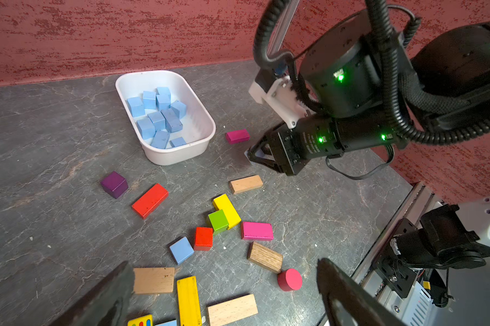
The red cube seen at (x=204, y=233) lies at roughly 31.5 cm from the camera.
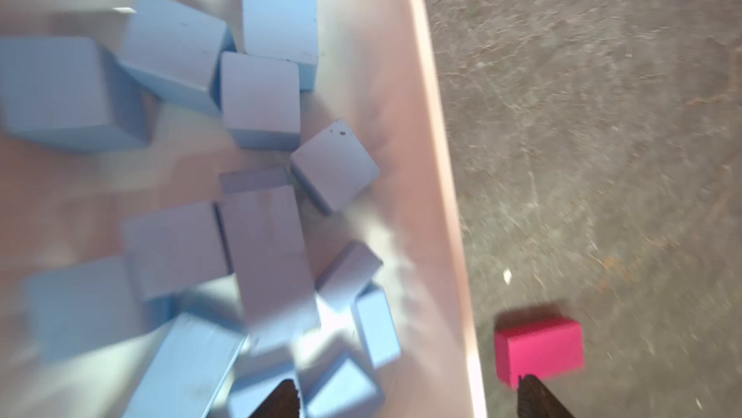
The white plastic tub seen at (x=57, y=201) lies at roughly 12.8 cm from the camera.
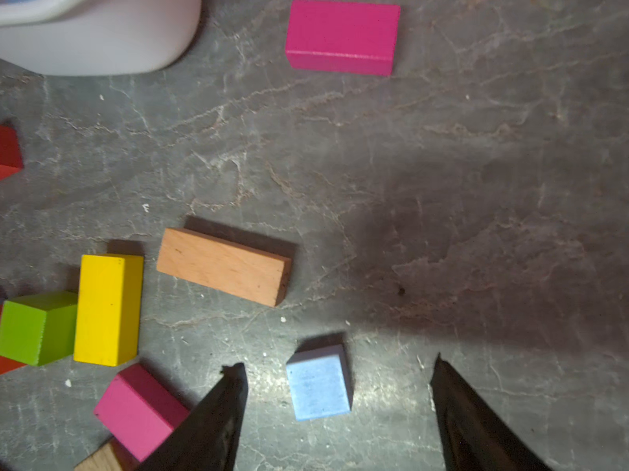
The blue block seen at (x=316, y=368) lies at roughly 13.8 cm from the camera.
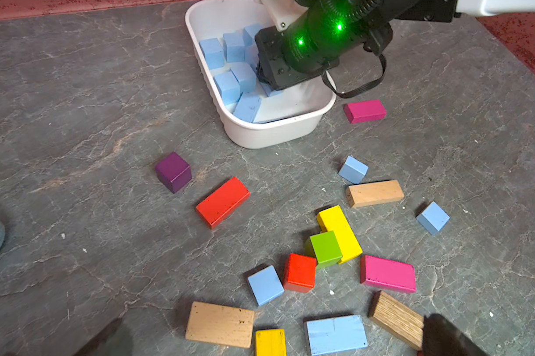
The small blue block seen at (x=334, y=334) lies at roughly 29.9 cm from the camera.
